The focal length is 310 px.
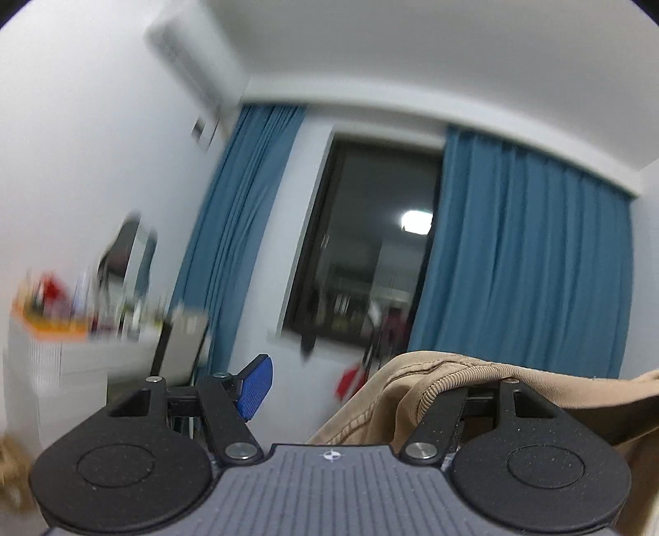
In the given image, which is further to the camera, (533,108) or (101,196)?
(533,108)

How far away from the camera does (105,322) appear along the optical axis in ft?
3.534

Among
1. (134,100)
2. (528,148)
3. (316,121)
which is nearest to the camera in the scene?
(134,100)

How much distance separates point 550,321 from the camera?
151.8 cm

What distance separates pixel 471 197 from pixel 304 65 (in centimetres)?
138.5

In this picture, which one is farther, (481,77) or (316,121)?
(316,121)

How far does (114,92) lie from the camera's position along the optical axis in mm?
922

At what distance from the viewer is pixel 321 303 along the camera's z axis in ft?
6.515

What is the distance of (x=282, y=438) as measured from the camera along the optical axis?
1759 millimetres

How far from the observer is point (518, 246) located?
62.86 inches

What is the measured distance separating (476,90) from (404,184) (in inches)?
32.89

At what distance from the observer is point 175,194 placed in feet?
5.403

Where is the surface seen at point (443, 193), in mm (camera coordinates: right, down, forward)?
(660, -542, 1702)

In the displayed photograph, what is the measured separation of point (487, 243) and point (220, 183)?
177.4 cm

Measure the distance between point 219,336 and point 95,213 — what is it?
1078 millimetres

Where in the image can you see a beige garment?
(416, 395)

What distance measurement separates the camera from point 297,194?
1973mm

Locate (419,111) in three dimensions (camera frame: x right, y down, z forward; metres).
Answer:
(0.534, -1.077, 1.638)

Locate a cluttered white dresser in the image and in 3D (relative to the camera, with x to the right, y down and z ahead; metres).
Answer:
(82, 342), at (-0.876, 0.203, 0.792)
